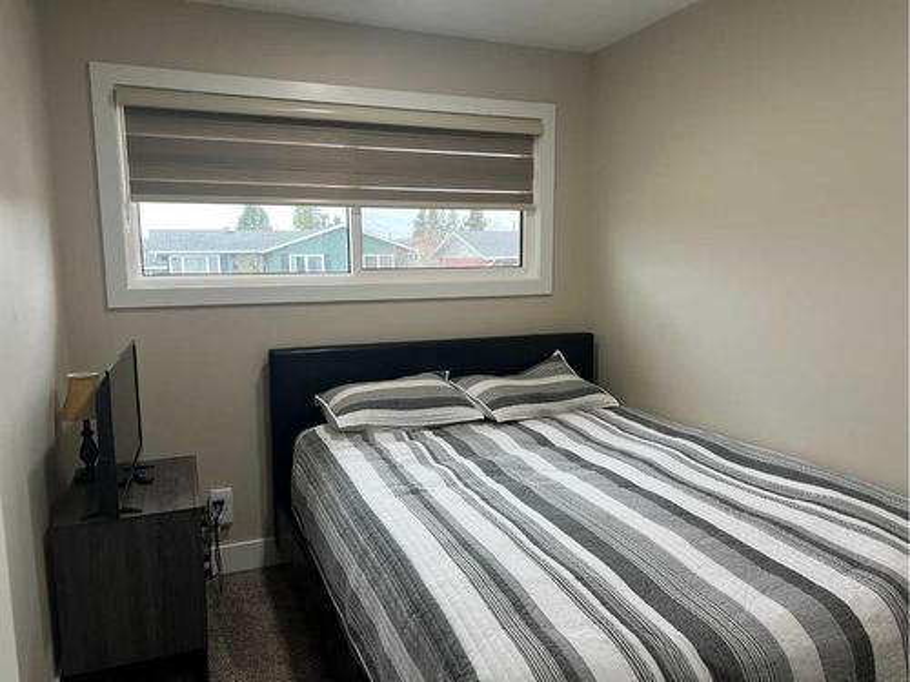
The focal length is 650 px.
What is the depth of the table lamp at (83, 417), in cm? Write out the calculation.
Edge pixels: (80, 372), (80, 481)
Real size: about 36.8 cm
Size in pixels = 481 - 372 = 109 px
Depth = focal length * real size / size in pixels = 650 * 36.8 / 109 = 219.4 cm
